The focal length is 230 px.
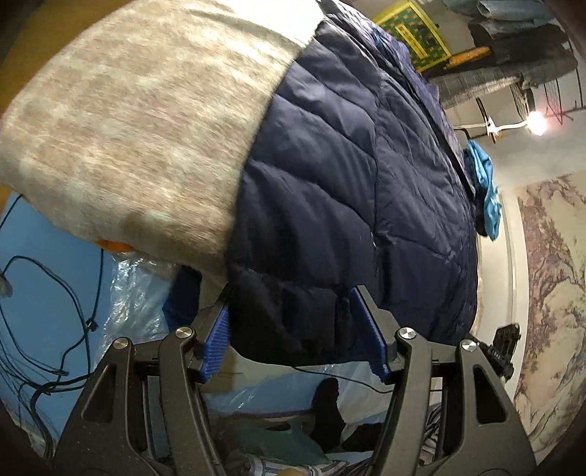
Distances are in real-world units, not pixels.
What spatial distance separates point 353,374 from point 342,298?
61.4cm

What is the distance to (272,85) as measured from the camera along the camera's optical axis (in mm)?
154

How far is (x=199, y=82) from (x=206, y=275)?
12.8 cm

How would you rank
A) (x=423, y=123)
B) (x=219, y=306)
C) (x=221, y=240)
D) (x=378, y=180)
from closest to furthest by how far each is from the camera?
(x=219, y=306), (x=221, y=240), (x=378, y=180), (x=423, y=123)

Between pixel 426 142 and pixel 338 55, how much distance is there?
0.572 feet

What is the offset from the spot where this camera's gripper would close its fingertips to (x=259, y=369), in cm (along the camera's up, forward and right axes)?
(-27.8, 31.0, -7.8)

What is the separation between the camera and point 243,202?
114mm

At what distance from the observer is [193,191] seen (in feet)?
0.364

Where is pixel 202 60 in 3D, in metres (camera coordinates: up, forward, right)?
(0.130, 0.123, -0.069)

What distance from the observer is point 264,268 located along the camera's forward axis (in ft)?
0.370

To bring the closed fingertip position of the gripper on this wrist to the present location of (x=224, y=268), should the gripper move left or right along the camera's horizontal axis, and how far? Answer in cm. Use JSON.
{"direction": "left", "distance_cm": 3.7}

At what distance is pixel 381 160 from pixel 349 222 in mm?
90

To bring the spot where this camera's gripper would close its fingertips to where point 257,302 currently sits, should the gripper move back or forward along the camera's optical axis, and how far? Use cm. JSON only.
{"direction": "back", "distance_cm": 2.7}

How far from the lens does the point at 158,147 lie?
101 millimetres

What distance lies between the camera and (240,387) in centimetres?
40.1

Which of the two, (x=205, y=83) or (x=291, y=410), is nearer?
(x=205, y=83)

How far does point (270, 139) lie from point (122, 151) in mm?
89

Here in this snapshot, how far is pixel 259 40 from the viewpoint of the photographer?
156 millimetres

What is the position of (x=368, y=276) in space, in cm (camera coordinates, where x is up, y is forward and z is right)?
(-2.9, 14.2, 4.9)

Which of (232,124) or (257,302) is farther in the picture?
(232,124)

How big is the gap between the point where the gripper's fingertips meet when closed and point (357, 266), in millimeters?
43

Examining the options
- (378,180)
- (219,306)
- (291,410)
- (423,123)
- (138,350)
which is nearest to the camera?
(138,350)

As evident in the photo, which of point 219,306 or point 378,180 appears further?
point 378,180

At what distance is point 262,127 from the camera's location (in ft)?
0.435

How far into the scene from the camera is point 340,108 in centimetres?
16.9

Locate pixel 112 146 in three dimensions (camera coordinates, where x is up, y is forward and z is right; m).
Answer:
(0.047, 0.086, -0.099)

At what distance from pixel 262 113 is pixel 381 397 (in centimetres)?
95.5
